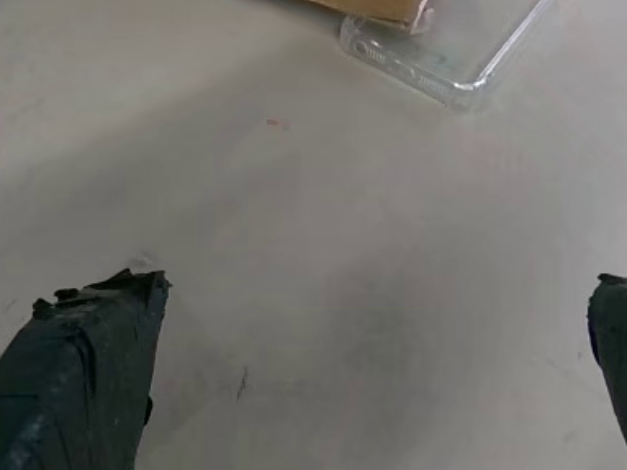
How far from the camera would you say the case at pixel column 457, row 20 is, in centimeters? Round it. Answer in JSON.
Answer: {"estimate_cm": 25}
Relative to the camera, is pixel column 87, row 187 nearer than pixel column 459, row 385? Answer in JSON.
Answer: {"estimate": false}
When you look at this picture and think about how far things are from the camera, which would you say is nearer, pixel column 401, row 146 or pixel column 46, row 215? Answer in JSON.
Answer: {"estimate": "pixel column 46, row 215"}
